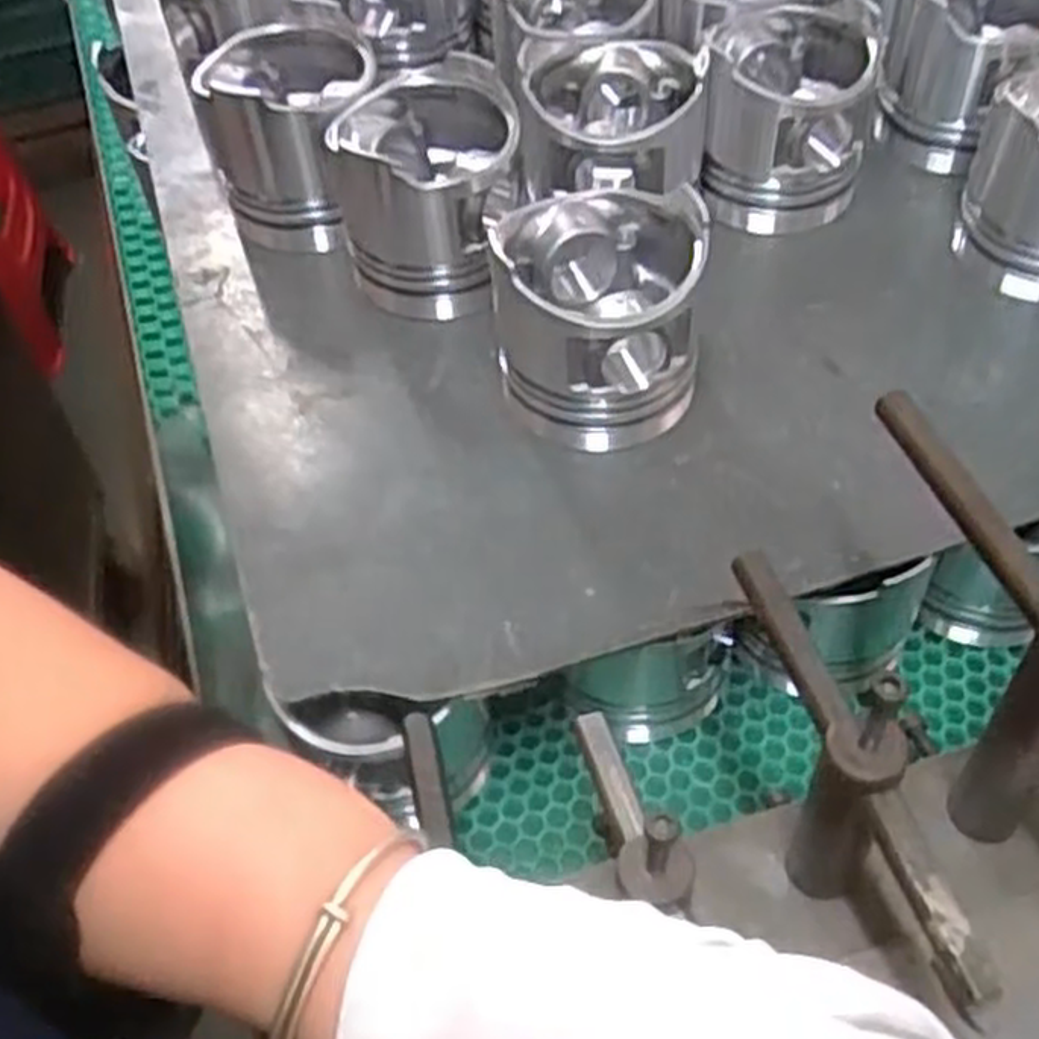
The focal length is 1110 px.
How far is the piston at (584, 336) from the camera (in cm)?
52.5
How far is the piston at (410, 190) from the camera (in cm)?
57.4
